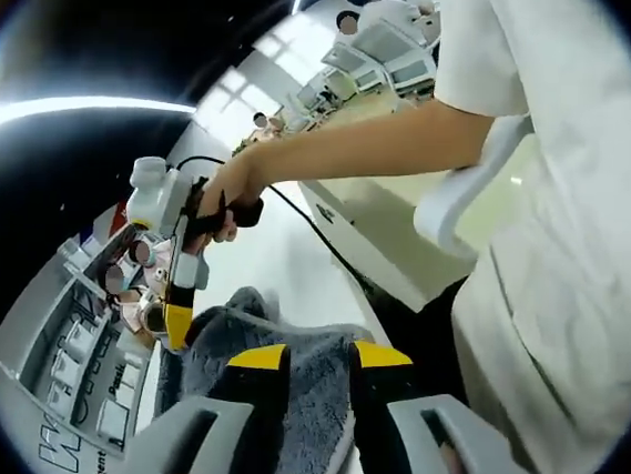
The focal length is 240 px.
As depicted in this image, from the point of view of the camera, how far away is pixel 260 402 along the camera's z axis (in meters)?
0.064

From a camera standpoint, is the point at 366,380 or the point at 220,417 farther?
the point at 366,380

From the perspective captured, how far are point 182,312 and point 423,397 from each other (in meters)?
0.217

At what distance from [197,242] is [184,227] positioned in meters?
0.020

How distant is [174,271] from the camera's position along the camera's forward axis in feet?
0.608

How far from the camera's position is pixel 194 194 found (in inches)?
8.18

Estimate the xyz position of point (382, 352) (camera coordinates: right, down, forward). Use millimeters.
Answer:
(29, 51, 92)

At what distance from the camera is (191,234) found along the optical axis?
0.198m

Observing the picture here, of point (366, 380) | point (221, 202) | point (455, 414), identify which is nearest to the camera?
point (455, 414)

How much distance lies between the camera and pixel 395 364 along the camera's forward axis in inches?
3.17

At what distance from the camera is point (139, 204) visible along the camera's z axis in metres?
0.185

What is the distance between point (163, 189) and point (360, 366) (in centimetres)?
21.9

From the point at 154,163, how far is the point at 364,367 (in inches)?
9.44

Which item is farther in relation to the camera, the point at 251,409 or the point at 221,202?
the point at 221,202

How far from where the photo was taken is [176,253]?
0.609 ft

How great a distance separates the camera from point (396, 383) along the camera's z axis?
2.68 inches

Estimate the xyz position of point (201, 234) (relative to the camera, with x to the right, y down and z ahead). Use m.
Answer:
(-0.108, -0.003, 0.203)
